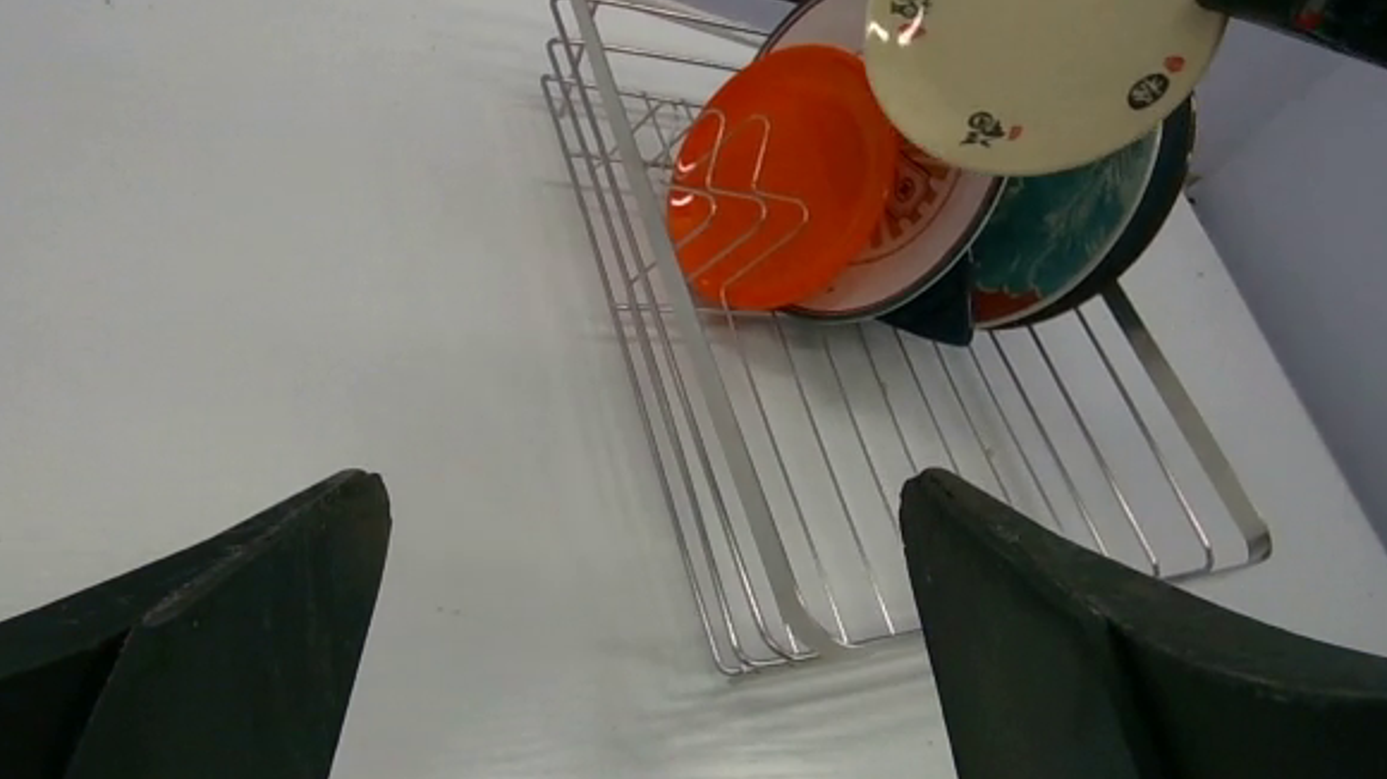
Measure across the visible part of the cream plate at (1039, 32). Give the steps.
Real size ≈ 13.9 cm
Edge pixels: (869, 9), (1206, 9)
Apparent size = 1206 - 869 = 337 px
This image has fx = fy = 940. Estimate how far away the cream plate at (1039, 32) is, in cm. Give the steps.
Depth = focal length × real size / apparent size = 940 × 13.9 / 337 = 38.8 cm
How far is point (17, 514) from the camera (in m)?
0.337
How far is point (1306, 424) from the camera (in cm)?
79.2
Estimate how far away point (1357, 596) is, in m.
0.686
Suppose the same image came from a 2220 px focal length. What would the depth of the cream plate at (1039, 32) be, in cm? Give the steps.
Depth = focal length × real size / apparent size = 2220 × 13.9 / 337 = 91.6 cm
